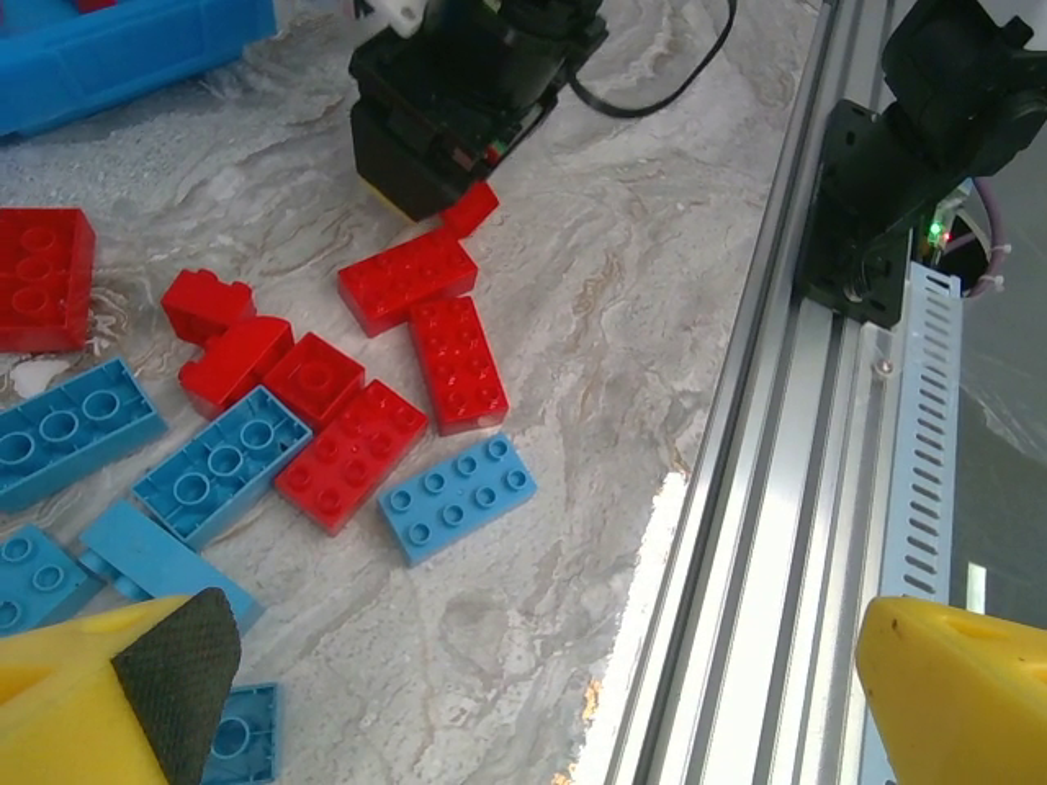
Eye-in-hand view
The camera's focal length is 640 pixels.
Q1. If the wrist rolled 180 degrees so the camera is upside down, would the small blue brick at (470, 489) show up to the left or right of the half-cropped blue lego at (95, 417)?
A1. left

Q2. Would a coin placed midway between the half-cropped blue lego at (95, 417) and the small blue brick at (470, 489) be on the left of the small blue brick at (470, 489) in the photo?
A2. yes

